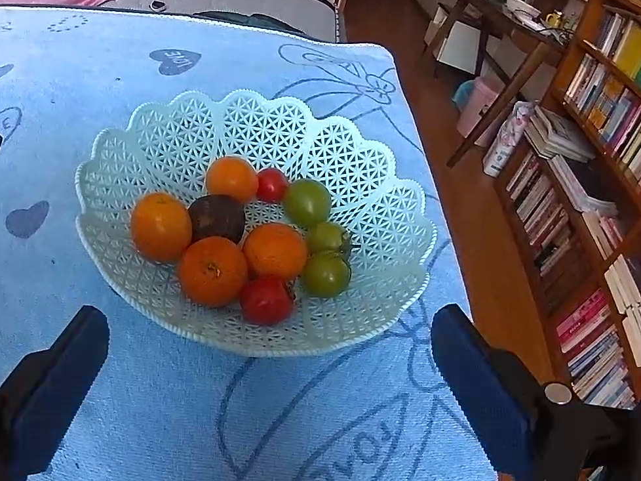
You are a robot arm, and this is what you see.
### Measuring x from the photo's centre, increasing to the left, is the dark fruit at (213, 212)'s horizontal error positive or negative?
positive

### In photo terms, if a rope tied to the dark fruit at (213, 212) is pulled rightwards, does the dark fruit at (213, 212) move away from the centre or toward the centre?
toward the centre

